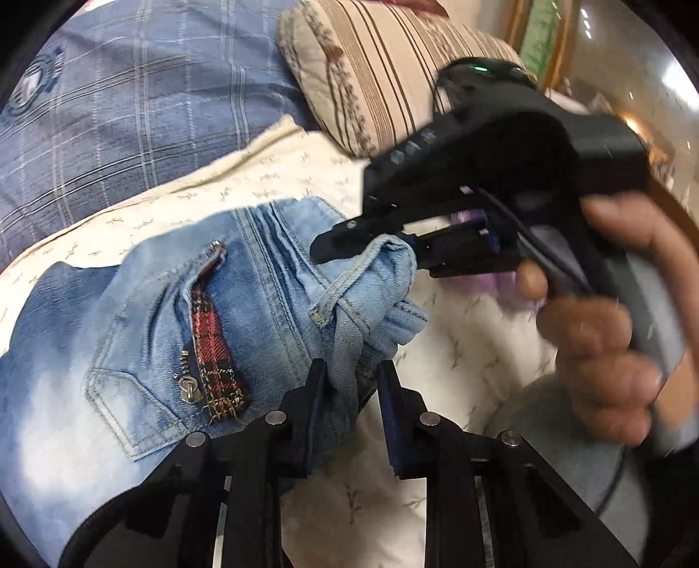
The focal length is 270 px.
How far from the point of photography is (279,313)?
14.0 centimetres

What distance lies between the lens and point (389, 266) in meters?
0.129

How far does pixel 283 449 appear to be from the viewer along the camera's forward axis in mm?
73

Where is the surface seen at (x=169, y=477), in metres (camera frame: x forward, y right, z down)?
(0.054, -0.054, 0.054)

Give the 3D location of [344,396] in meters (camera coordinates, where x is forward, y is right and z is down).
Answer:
(0.120, -0.002, 0.046)

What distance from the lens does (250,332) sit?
0.134 m

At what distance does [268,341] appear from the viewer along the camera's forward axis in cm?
13.3

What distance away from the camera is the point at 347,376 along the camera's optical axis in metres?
0.120

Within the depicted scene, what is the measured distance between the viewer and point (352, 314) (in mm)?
123

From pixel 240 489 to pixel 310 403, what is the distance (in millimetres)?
47

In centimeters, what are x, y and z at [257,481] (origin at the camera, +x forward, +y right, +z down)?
(5.5, -2.4, 4.7)

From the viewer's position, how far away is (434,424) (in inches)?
3.07

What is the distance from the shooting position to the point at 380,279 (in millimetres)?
128
